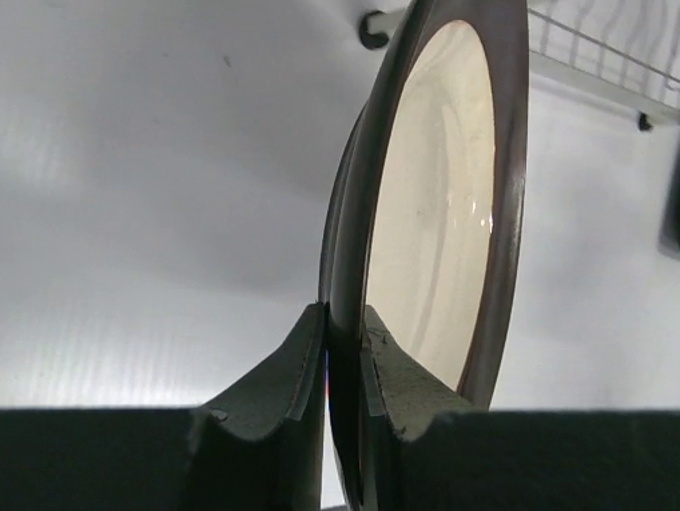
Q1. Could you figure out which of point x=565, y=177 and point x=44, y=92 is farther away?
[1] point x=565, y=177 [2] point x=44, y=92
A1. [1] point x=565, y=177

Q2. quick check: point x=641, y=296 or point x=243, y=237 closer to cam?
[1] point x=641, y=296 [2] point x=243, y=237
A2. [2] point x=243, y=237

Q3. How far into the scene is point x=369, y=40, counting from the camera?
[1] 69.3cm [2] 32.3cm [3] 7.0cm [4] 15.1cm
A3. [2] 32.3cm

